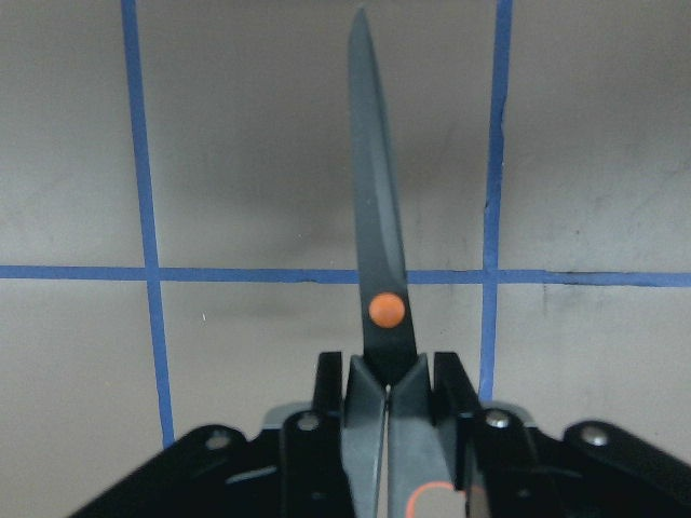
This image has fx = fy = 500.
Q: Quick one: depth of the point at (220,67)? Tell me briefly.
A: The distance between the lens and the point at (220,67) is 0.332 metres.
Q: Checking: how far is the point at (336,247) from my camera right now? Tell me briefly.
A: The camera is separated from the point at (336,247) by 0.346 metres.
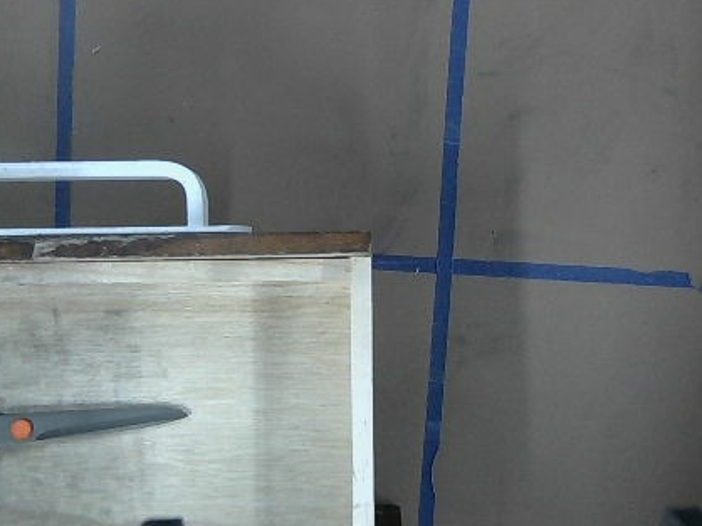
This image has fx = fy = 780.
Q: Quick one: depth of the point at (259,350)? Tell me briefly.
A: The distance between the lens and the point at (259,350) is 0.391 metres.
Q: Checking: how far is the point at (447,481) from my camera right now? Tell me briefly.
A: The camera is separated from the point at (447,481) by 0.510 metres.
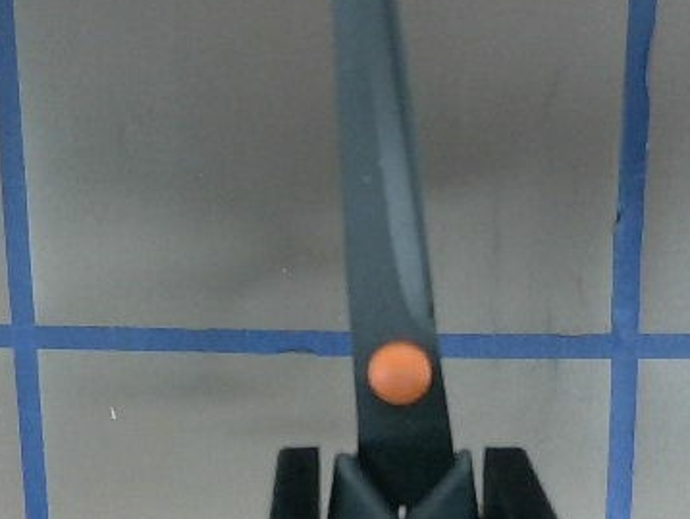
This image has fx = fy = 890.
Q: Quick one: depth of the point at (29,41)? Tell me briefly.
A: The distance between the lens and the point at (29,41) is 0.347 metres.
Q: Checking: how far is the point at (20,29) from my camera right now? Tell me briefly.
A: The camera is separated from the point at (20,29) by 0.347 metres.
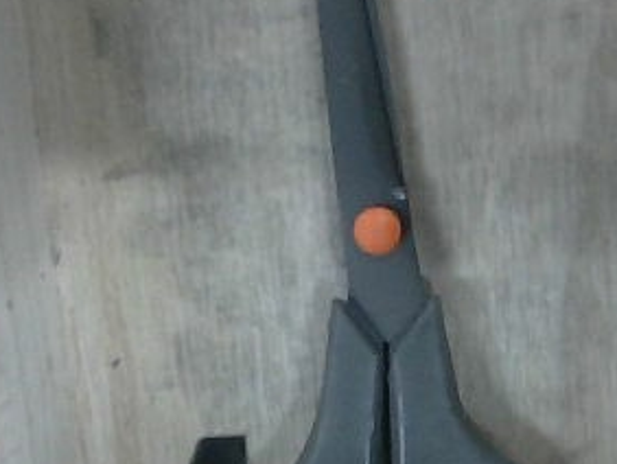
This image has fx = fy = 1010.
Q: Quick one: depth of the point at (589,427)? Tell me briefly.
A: The distance between the lens and the point at (589,427) is 0.217 metres.
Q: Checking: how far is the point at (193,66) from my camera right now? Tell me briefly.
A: The camera is separated from the point at (193,66) by 0.221 metres.
